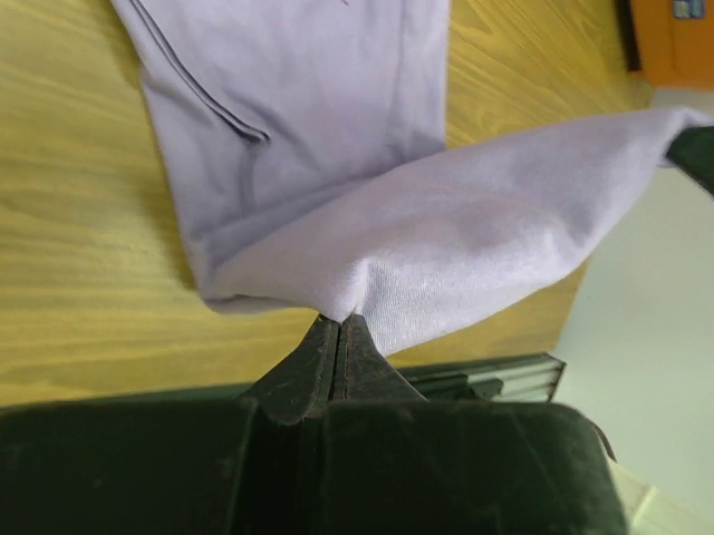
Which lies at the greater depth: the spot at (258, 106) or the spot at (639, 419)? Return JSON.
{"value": "spot at (639, 419)"}
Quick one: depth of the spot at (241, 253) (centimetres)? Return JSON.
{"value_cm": 24.1}
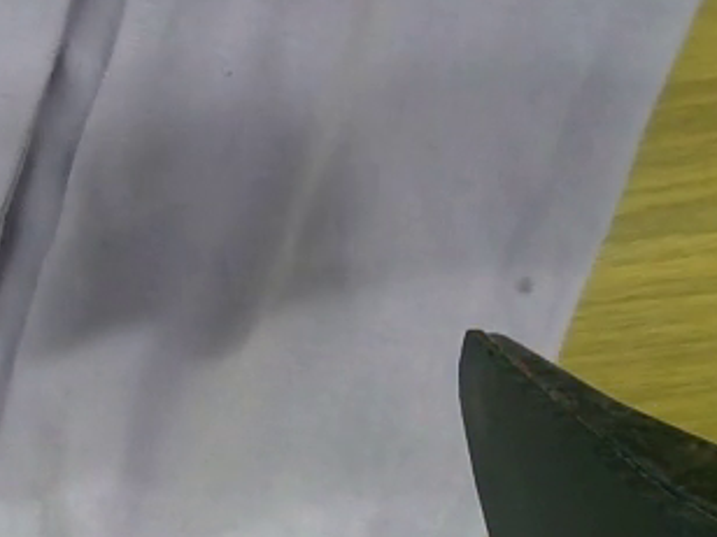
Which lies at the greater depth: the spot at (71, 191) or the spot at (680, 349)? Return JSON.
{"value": "spot at (680, 349)"}
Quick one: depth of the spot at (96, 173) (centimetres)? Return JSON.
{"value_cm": 17.9}
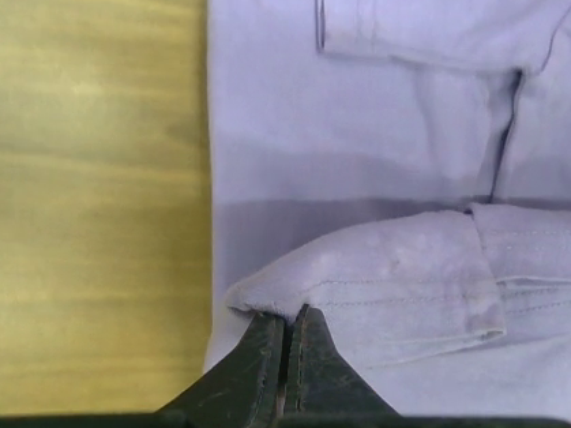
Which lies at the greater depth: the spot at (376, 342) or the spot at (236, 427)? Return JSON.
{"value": "spot at (376, 342)"}
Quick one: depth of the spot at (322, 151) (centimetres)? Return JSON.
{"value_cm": 21.5}
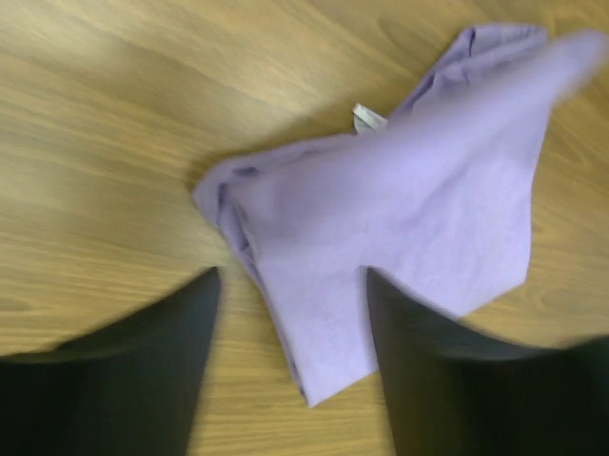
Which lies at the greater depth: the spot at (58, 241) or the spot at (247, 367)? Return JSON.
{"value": "spot at (247, 367)"}
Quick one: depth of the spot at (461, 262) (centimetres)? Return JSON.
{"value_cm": 29.0}
